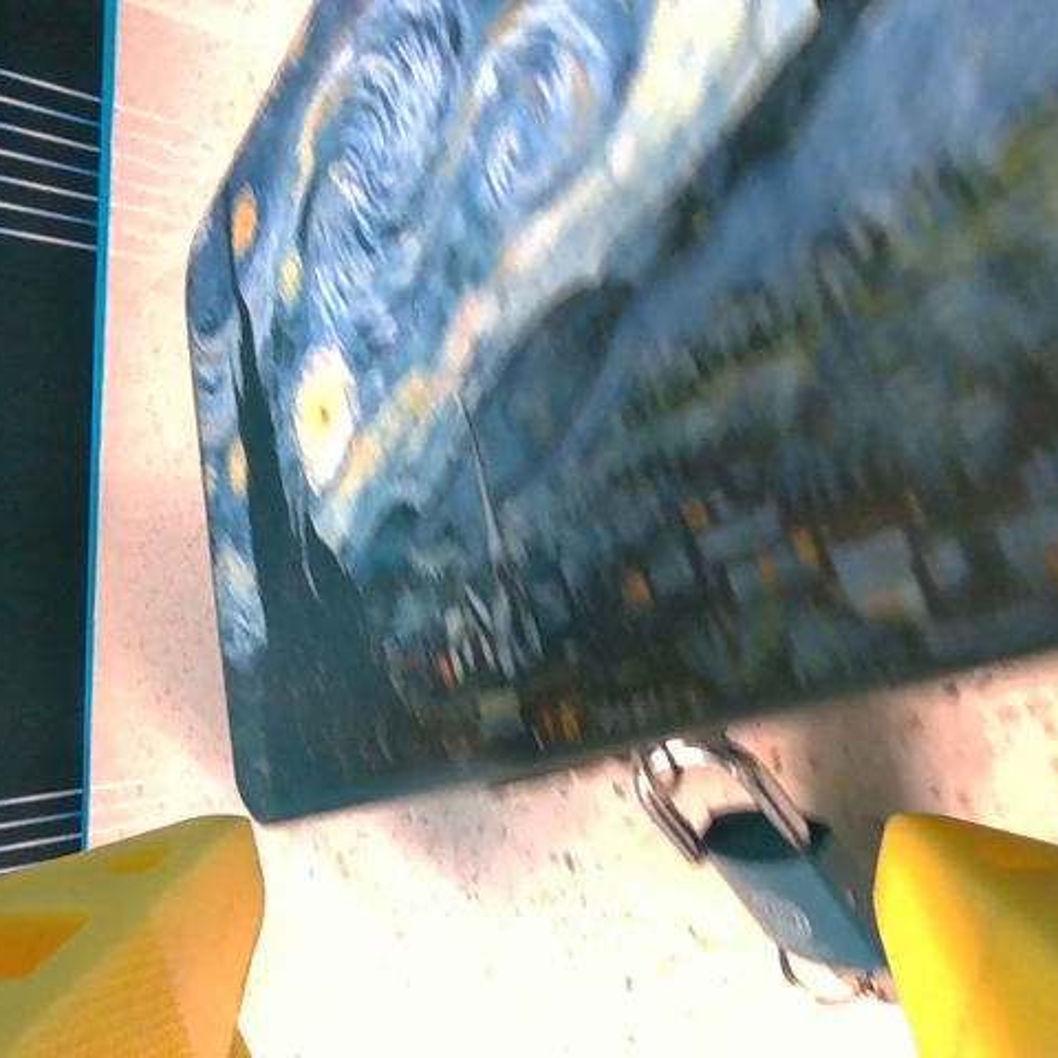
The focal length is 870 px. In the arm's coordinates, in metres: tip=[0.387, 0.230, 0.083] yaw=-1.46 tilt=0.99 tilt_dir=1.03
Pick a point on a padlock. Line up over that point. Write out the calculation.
Padlock: at (794, 876)
Where the gripper would land: (912, 770)
Gap right in the picture ≈ -0.005 m
Gap up in the picture ≈ -0.012 m
Picture right, in the arm's axes = (cos(yaw), sin(yaw)) = (cos(-1.46), sin(-1.46)) = (0.111, -0.994)
Picture up, in the arm's axes = (-sin(yaw), cos(yaw)) = (0.994, 0.111)
Move = gap right × picture right + gap up × picture up = -0.005 × (0.111, -0.994) + (-0.012) × (0.994, 0.111) = (-0.012, 0.004) m
Goal = tip + move = (0.387, 0.230) + (-0.012, 0.004) = (0.375, 0.234) m
Distance to move = √((-0.012)² + 0.004²) = 0.013 m
Lined up before moving (within 0.02 m)? 0.013 < 0.02, so yes
